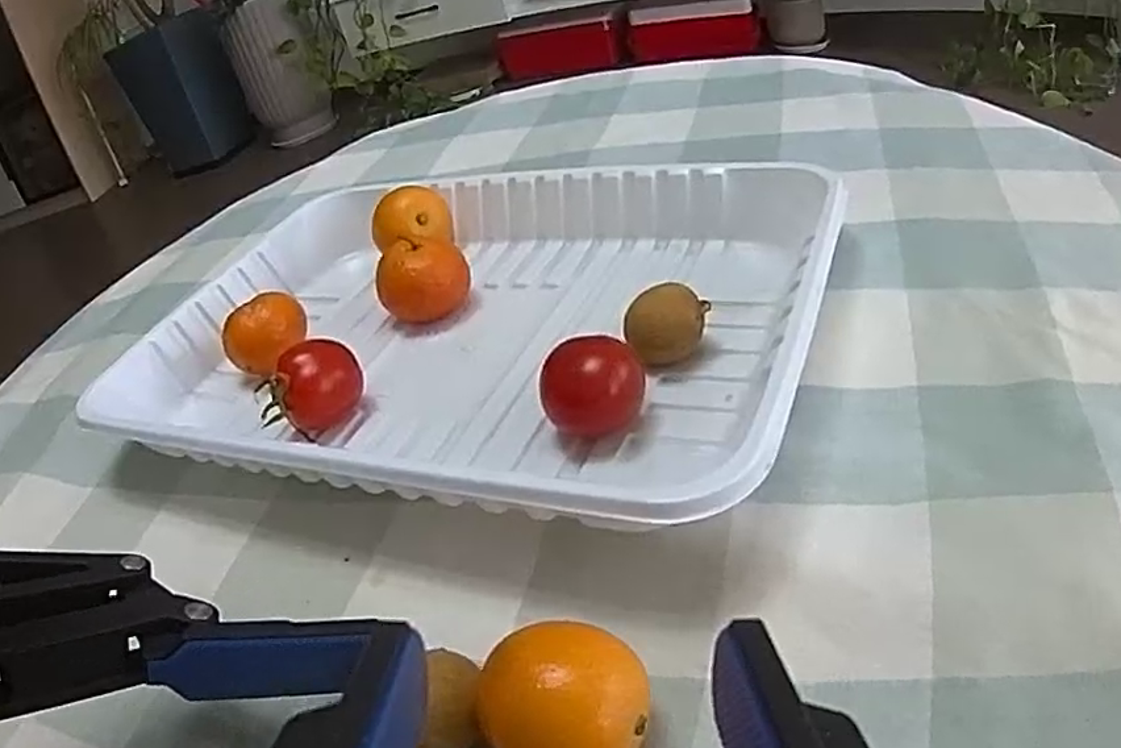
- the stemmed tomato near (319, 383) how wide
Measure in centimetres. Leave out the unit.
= 3.3
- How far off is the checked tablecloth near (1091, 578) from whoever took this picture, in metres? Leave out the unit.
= 0.162
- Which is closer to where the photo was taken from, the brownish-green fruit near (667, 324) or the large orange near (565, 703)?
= large orange
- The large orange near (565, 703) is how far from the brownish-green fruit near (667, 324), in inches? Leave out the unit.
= 5.5
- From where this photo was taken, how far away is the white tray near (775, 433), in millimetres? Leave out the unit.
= 184
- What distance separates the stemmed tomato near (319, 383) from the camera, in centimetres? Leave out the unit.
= 26.9
